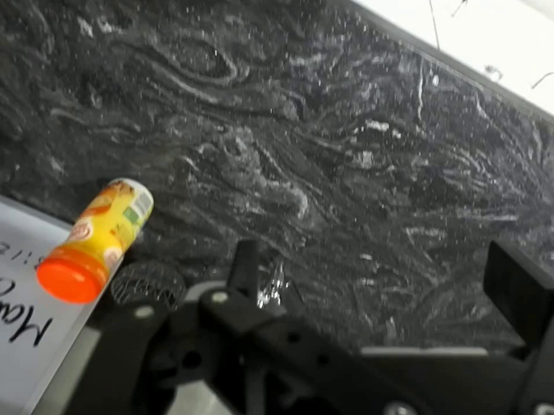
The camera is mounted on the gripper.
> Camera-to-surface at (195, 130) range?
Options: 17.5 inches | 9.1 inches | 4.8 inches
17.5 inches
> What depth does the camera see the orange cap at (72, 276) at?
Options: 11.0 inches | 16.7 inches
16.7 inches
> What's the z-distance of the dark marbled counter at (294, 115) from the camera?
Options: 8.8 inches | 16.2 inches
16.2 inches
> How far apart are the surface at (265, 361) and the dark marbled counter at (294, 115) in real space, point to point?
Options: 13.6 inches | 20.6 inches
13.6 inches
